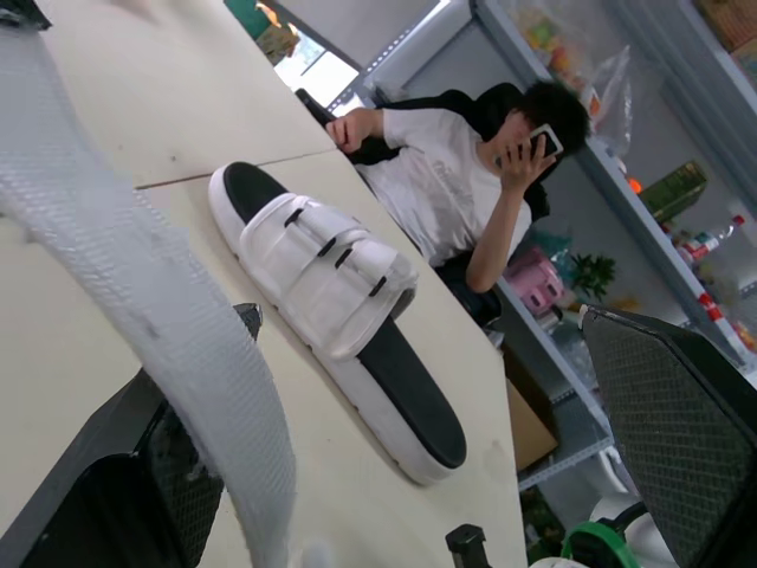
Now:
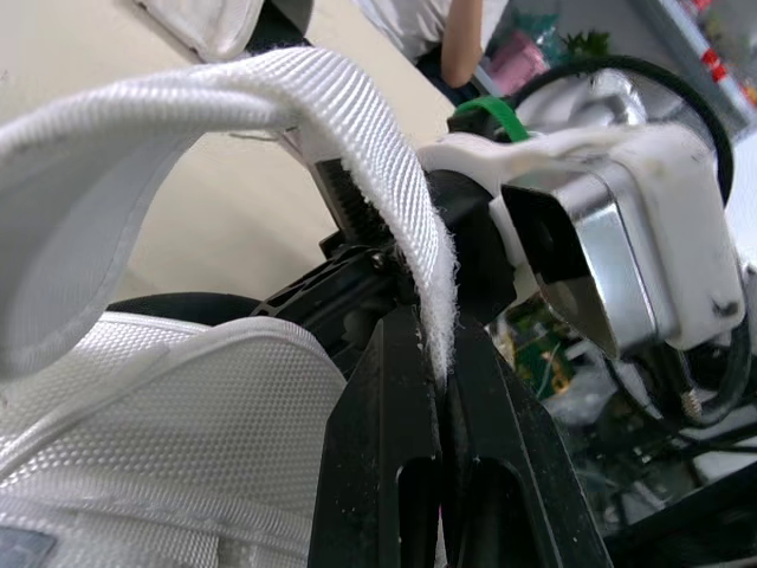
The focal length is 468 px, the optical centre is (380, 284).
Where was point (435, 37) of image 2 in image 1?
[463, 246]
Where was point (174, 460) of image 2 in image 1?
out of view
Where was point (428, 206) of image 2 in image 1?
out of view
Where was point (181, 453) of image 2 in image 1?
out of view
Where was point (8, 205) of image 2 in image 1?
out of view
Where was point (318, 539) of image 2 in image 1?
on the gripper
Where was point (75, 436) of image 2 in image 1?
out of view
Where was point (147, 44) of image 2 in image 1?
[271, 341]
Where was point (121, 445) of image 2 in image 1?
out of view
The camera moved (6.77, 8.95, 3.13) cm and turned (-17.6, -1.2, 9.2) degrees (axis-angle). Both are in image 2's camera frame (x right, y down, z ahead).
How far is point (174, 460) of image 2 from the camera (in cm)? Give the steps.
Match in image 1: out of view, so can't triangulate
Estimated depth: about 8.3 cm
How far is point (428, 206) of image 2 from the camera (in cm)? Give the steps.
Match in image 1: out of view, so can't triangulate
Estimated depth: about 8.4 cm
